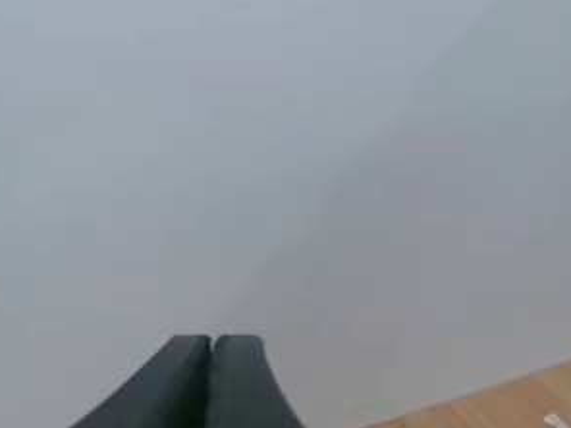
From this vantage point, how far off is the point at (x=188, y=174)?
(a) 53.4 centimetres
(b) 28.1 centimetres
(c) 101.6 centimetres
(a) 53.4 centimetres
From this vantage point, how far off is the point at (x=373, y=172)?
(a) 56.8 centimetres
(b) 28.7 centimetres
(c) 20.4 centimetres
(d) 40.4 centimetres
(a) 56.8 centimetres
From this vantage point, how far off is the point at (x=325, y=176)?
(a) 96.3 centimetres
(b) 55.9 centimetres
(b) 55.9 centimetres
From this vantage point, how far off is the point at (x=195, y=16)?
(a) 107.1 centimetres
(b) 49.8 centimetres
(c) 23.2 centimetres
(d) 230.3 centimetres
(b) 49.8 centimetres
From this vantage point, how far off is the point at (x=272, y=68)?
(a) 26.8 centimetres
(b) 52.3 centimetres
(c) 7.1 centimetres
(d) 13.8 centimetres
(b) 52.3 centimetres
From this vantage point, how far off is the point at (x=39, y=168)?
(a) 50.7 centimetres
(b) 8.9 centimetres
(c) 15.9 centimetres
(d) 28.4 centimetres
(a) 50.7 centimetres
